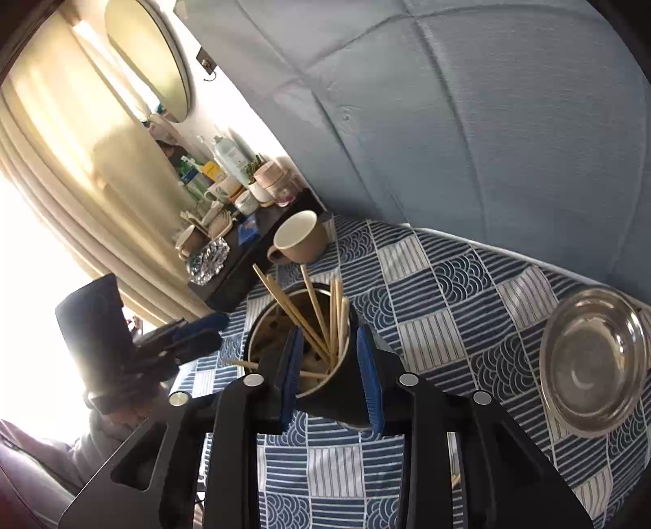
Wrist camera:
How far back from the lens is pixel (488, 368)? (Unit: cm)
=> 22.7 cm
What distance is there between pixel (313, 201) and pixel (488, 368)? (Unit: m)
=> 0.499 m
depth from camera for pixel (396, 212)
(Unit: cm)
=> 41.5 cm
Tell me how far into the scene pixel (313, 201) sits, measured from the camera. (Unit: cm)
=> 58.2 cm
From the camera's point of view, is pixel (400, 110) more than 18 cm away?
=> yes
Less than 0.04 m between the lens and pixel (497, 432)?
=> no
